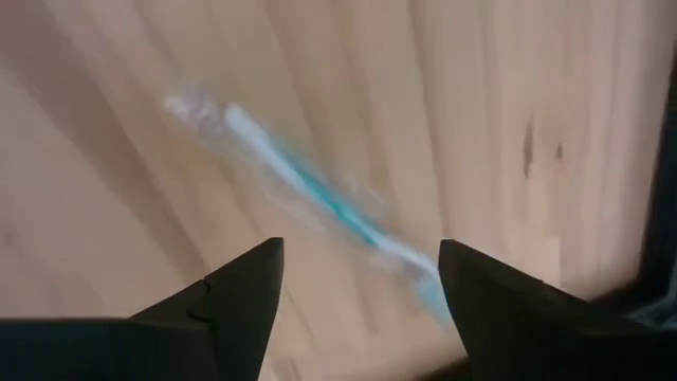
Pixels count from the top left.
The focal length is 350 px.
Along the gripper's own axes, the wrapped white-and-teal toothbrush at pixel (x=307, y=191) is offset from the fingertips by 1 in to the left, 0 in up and 2 in forward.
